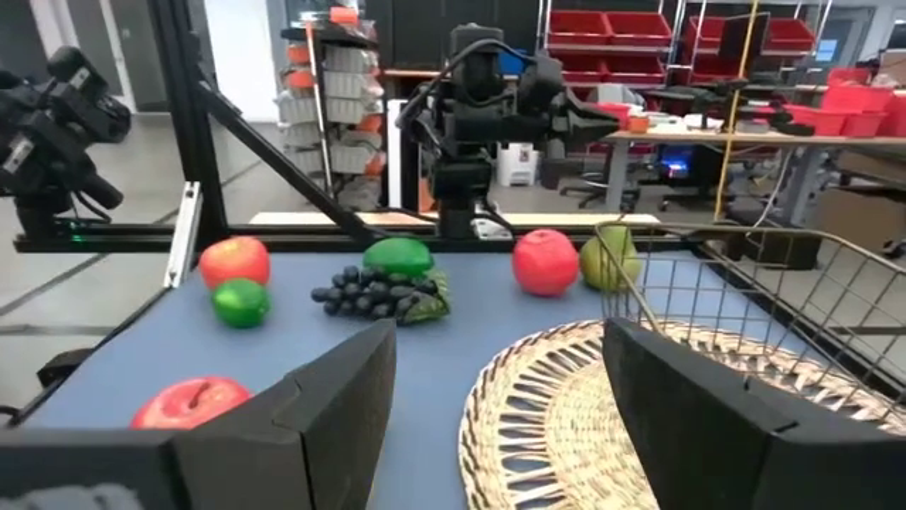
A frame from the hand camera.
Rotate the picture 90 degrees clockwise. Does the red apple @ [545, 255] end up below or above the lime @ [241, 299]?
below
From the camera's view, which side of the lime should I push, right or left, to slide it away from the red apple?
right
